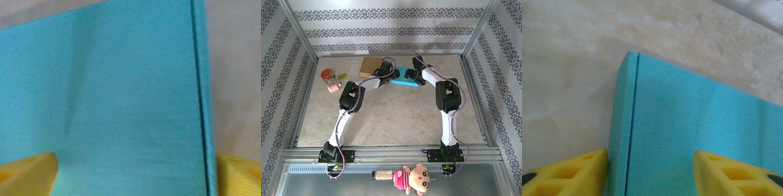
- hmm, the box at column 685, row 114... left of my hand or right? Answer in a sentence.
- The box at column 685, row 114 lies to the gripper's right.
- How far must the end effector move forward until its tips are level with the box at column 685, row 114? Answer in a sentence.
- Depth-wise, along the approach, the box at column 685, row 114 lies in front of the fingers by 0.023 m.
